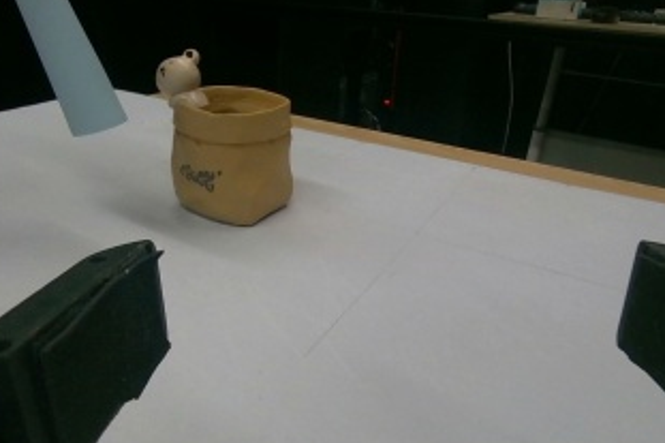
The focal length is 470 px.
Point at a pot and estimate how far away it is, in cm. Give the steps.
Position in the image: (229, 165)
Opposite edges: (172, 156), (289, 156)
Size in the image = 289 - 172 = 117 px
Physical size ≈ 7.9 cm
Distance from the camera = focal length * physical size / size in the image = 470 * 7.9 / 117 = 31.7 cm
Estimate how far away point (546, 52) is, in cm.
150.0
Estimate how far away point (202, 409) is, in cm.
18.8
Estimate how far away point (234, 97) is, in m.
0.34
